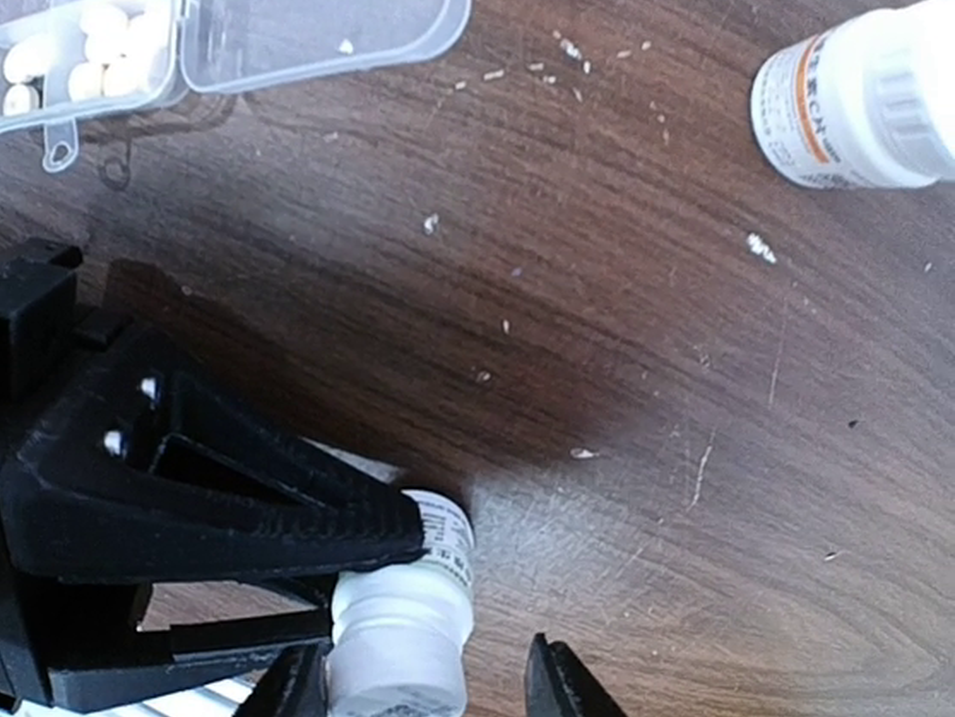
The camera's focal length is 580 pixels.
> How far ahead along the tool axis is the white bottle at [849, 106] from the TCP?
Ignoring sideways offset, the white bottle at [849, 106] is ahead of the fingertips along the approach axis by 2.1 cm.
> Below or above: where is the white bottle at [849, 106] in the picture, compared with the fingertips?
The white bottle at [849, 106] appears above the fingertips in the picture.
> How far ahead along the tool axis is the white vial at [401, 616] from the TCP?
Ignoring sideways offset, the white vial at [401, 616] is ahead of the fingertips along the approach axis by 1.0 cm.
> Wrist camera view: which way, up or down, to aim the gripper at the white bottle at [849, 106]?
Per the wrist feed, pointing the jaws at the white bottle at [849, 106] needs a move up.
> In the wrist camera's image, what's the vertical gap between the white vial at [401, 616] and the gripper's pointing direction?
On the wrist cam picture, the white vial at [401, 616] is away from where the fingers aim, vertically, by 0.3 cm up.
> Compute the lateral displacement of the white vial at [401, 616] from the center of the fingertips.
The left/right displacement of the white vial at [401, 616] relative to the tool tip is 0.4 cm left.
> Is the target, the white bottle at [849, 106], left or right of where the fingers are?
From the hand's current position, the white bottle at [849, 106] is to the right.
